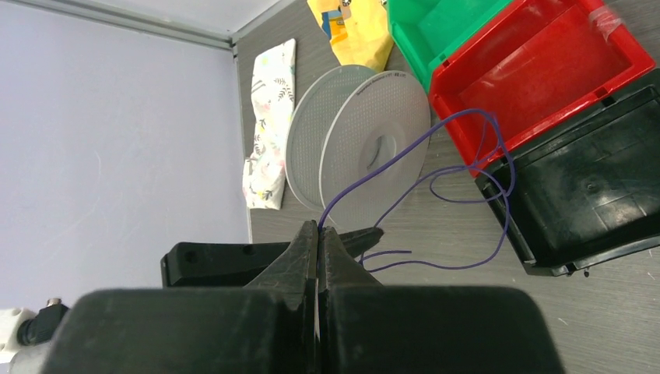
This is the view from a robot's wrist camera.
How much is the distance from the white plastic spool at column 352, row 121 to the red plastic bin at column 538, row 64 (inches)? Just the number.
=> 8.6
